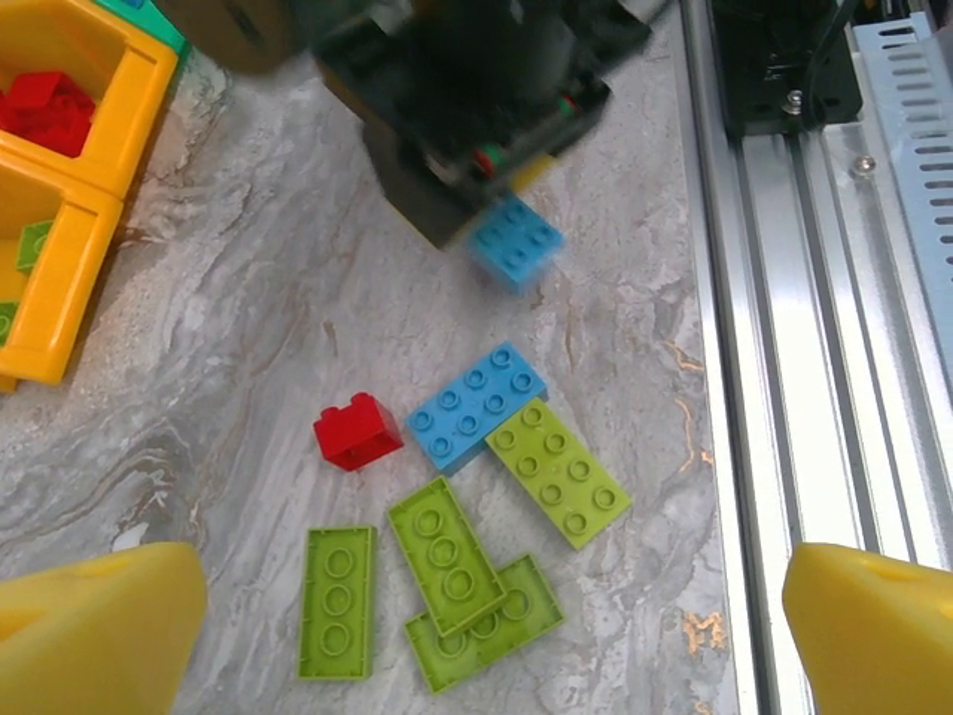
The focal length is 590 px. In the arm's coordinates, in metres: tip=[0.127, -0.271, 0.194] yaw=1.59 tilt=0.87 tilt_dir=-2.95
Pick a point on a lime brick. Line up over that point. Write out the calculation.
Lime brick: pixel (559, 471)
Where the gripper would land: (573, 598)
Gap right in the image ≈ -0.002 m
Gap up in the image ≈ 0.052 m
Image right, in the arm's axes = (cos(yaw), sin(yaw)) = (cos(1.59), sin(1.59)) = (-0.019, 1.000)
Image up, in the arm's axes = (-sin(yaw), cos(yaw)) = (-1.000, -0.019)
Move = gap right * image right + gap up * image up = -0.002 * (-0.019, 1.000) + 0.052 * (-1.000, -0.019) = (-0.052, -0.003) m
New position = tip + move = (0.127, -0.271) + (-0.052, -0.003) = (0.075, -0.274) m
Length of the move = sqrt((-0.052)^2 + (-0.003)^2) = 0.052 m
Lined up to begin with (within 0.02 m)? 0.052 >= 0.02, so no
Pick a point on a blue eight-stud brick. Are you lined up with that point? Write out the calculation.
Blue eight-stud brick: pixel (474, 407)
Where the gripper would land: (573, 598)
Gap right in the image ≈ -0.040 m
Gap up in the image ≈ 0.083 m
Image right, in the arm's axes = (cos(yaw), sin(yaw)) = (cos(1.59), sin(1.59)) = (-0.019, 1.000)
Image up, in the arm's axes = (-sin(yaw), cos(yaw)) = (-1.000, -0.019)
Move = gap right * image right + gap up * image up = -0.040 * (-0.019, 1.000) + 0.083 * (-1.000, -0.019) = (-0.082, -0.042) m
New position = tip + move = (0.127, -0.271) + (-0.082, -0.042) = (0.045, -0.313) m
Length of the move = sqrt((-0.082)^2 + (-0.042)^2) = 0.092 m
Lined up (within 0.02 m)? 0.092 >= 0.02, so no
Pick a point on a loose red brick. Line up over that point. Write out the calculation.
Loose red brick: pixel (359, 429)
Where the gripper would land: (573, 598)
Gap right in the image ≈ -0.092 m
Gap up in the image ≈ 0.071 m
Image right, in the arm's axes = (cos(yaw), sin(yaw)) = (cos(1.59), sin(1.59)) = (-0.019, 1.000)
Image up, in the arm's axes = (-sin(yaw), cos(yaw)) = (-1.000, -0.019)
Move = gap right * image right + gap up * image up = -0.092 * (-0.019, 1.000) + 0.071 * (-1.000, -0.019) = (-0.069, -0.093) m
New position = tip + move = (0.127, -0.271) + (-0.069, -0.093) = (0.058, -0.364) m
Length of the move = sqrt((-0.069)^2 + (-0.093)^2) = 0.116 m
Lined up to begin with (within 0.02 m)? 0.116 >= 0.02, so no
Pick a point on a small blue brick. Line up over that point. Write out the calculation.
Small blue brick: pixel (517, 243)
Where the gripper would land: (573, 598)
Gap right in the image ≈ -0.014 m
Gap up in the image ≈ 0.148 m
Image right, in the arm's axes = (cos(yaw), sin(yaw)) = (cos(1.59), sin(1.59)) = (-0.019, 1.000)
Image up, in the arm's axes = (-sin(yaw), cos(yaw)) = (-1.000, -0.019)
Move = gap right * image right + gap up * image up = -0.014 * (-0.019, 1.000) + 0.148 * (-1.000, -0.019) = (-0.148, -0.017) m
New position = tip + move = (0.127, -0.271) + (-0.148, -0.017) = (-0.021, -0.288) m
Length of the move = sqrt((-0.148)^2 + (-0.017)^2) = 0.149 m
Lined up to begin with (within 0.02 m)? 0.149 >= 0.02, so no
